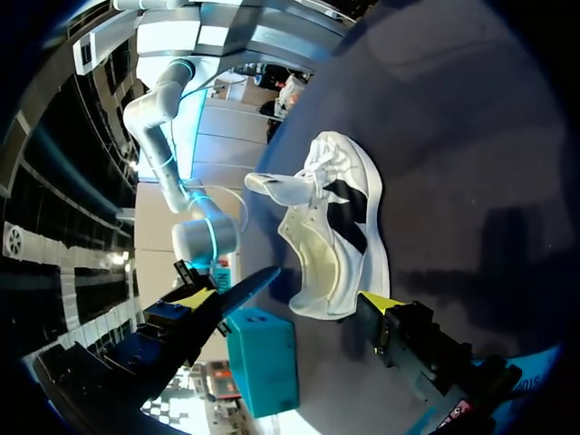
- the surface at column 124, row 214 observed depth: 4.19m.
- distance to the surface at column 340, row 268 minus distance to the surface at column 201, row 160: -2.02m.
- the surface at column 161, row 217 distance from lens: 1.91m.
